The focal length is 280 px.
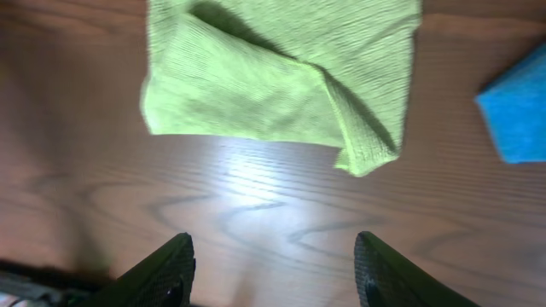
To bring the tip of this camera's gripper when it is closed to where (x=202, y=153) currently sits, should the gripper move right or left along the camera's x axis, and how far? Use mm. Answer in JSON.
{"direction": "left", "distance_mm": 78}

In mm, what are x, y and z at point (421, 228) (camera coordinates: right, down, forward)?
(159, 80, 289)

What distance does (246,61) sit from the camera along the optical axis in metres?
0.251

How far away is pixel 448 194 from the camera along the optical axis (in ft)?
0.890

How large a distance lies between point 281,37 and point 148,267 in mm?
232

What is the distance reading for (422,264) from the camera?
0.304 meters

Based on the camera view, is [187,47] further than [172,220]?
No

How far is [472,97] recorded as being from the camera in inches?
9.34

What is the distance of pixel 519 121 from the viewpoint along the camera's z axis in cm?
21.1

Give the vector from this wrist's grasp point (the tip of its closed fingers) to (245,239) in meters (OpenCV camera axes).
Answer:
(-0.032, 0.075, 0.256)

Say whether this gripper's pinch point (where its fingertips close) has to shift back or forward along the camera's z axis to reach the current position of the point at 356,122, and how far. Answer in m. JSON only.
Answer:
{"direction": "forward", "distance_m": 0.149}

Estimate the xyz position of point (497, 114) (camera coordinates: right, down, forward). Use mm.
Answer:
(185, -31, 223)

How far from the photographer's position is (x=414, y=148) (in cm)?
26.4

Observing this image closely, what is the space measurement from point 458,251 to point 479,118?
14.2 cm

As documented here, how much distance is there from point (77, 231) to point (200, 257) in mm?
208

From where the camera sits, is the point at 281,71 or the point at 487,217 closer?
the point at 281,71

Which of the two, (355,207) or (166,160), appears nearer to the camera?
(355,207)

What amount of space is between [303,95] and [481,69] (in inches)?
5.91

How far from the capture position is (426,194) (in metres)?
0.276

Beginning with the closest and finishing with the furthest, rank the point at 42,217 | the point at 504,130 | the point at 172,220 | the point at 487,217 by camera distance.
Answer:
the point at 504,130
the point at 487,217
the point at 172,220
the point at 42,217

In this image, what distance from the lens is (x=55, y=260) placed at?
464mm

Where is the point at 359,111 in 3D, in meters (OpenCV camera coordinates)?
(0.081, -0.037, 0.250)

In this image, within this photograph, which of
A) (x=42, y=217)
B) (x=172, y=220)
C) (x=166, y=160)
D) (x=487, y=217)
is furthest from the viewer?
(x=42, y=217)

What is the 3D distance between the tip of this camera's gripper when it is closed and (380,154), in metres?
0.184

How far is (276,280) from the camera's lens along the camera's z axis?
1.189 ft

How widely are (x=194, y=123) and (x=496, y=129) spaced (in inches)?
11.17

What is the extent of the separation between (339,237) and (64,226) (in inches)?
16.32
